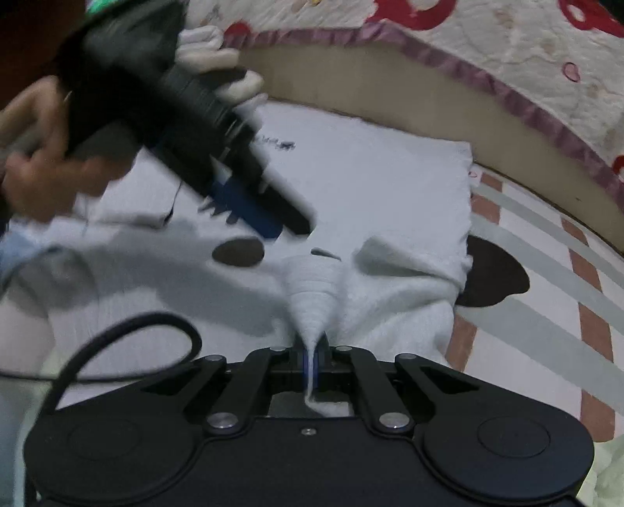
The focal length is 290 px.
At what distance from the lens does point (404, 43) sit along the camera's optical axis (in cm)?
40.5

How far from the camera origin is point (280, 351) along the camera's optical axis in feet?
0.323

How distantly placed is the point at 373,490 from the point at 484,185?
50.6 cm

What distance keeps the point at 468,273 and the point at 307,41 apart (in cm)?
65.3

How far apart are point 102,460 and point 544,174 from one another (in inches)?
25.78

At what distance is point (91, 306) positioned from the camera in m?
0.182

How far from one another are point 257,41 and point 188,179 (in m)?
0.719

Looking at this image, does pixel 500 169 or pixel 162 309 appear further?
pixel 500 169

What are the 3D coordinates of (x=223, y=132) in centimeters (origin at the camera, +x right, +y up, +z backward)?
(-3.6, 5.9, -11.0)

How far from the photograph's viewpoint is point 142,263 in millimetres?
221

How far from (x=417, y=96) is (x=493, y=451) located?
62.9cm

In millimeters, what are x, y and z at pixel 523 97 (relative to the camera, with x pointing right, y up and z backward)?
(389, 313, -341)

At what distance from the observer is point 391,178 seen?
1.204 ft

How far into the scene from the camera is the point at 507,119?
0.395m

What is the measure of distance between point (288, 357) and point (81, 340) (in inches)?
6.75

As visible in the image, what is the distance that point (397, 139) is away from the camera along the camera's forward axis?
51.2 centimetres

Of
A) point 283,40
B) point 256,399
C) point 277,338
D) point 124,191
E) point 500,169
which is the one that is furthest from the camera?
point 283,40

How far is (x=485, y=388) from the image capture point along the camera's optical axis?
62 millimetres

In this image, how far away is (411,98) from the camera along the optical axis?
1.646 ft

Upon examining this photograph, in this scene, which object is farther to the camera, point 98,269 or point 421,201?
point 421,201

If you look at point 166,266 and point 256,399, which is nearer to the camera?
point 256,399

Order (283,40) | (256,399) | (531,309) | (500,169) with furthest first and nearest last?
1. (283,40)
2. (500,169)
3. (531,309)
4. (256,399)

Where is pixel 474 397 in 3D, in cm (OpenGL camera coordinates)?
(4.2, -3.2, -5.9)
